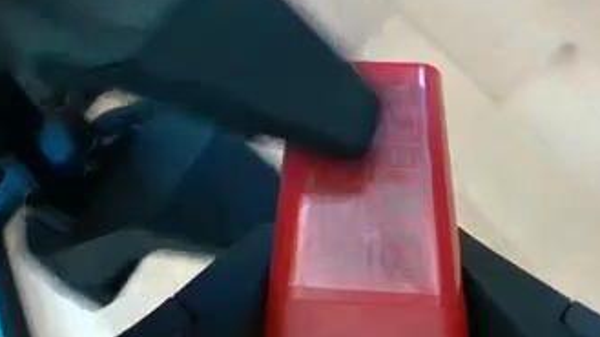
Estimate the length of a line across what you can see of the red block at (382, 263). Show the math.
Physical span ~ 2.6 cm
Opposite edges: (270, 274), (461, 257)
Span in the image = sqrt((461 - 270)**2 + (274 - 257)**2) = 192 px
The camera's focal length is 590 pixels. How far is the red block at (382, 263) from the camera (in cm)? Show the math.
Distance = focal length * physical span / span in the image = 590 * 2.6 / 192 = 8.0 cm
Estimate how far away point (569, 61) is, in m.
0.302
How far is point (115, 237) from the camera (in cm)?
14.8
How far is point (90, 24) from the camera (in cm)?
8.5
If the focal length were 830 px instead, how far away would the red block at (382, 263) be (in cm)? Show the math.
Distance = focal length * physical span / span in the image = 830 * 2.6 / 192 = 11.2 cm
